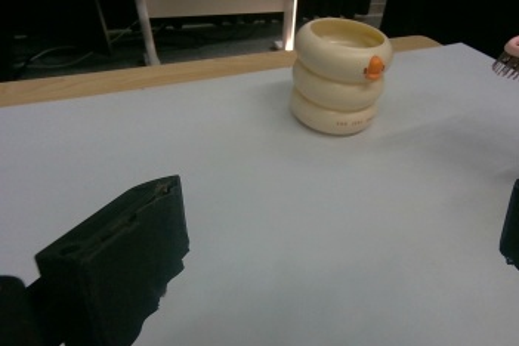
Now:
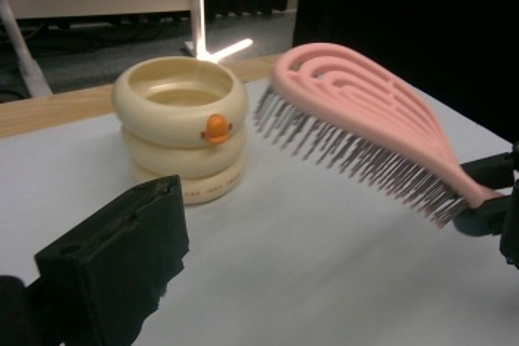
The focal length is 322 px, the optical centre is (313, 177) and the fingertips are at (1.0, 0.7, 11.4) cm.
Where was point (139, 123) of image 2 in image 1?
[317, 57]
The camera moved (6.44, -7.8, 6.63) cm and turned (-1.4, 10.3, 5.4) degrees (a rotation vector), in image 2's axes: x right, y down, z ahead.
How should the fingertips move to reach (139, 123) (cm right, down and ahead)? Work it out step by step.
Match in image 1: (317, 57)
Lens distortion: small
Without the rotation = (317, 57) rotated by (1.4, -10.3, -5.4) degrees = (246, 49)
Disparity in x = 246 − 139 = 107 px
Pixels from centre = 246 − 313 = -67 px
Depth = (focal length × move right − pixels from centre × move ahead) / disparity = (322 × 6.44 − (-67) × 6.63) / 107 = (2073.68 − (-444.21)) / 107 = 2517.89 / 107 = 23.5 cm
Right of the camera = (x − centre x) × depth / focal length = (139 − 313) × 23.5 / 322 = -12.7 cm
Down from the camera = (y − centre y) × depth / focal length = (123 − 177) × 23.5 / 322 = -3.9 cm
From the fingertips = (right, down, depth) − fingertips = (-12.7, -3.9, 23.5) − (1.0, 0.7, 11.4) = (-13.7, -4.6, 12.1) cm
Would closing now pinch that exact spot? no
